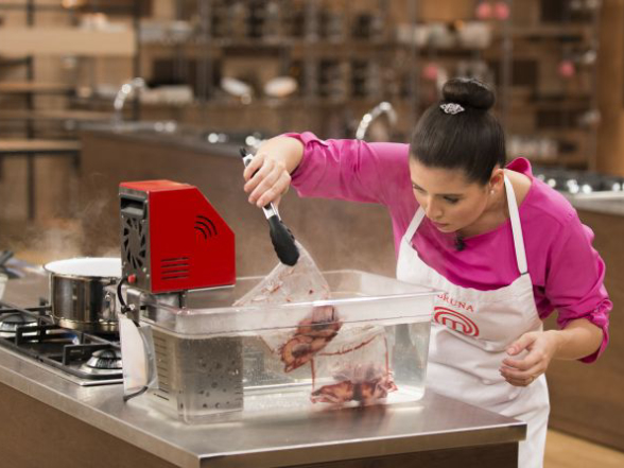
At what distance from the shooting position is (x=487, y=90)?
303 cm

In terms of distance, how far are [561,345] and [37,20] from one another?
10.8m

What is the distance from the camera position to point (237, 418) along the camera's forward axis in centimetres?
257

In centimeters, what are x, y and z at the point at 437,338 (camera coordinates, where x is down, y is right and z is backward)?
(20, 25, -338)

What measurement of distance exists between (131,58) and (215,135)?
4429mm

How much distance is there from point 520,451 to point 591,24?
11422mm

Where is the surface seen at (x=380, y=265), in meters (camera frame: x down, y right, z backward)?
(0.13, 0.28, -6.95)

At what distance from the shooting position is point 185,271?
2.67m

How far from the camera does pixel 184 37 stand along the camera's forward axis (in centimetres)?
1281

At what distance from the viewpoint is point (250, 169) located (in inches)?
115

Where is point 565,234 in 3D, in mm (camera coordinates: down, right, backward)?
(0, 458, -3123)

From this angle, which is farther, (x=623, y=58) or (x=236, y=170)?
(x=623, y=58)

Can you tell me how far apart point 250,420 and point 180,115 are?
11.3 metres

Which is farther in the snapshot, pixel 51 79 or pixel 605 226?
pixel 51 79

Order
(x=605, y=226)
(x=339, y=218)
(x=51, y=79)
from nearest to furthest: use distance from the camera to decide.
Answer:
(x=605, y=226), (x=339, y=218), (x=51, y=79)

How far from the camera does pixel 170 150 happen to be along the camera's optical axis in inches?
368

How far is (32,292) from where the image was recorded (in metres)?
3.96

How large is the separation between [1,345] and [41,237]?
159 centimetres

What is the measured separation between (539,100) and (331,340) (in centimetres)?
1215

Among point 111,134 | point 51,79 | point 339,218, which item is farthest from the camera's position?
point 51,79

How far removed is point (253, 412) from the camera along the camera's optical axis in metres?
2.60

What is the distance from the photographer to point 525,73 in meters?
15.0

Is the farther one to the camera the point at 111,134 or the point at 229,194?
the point at 111,134
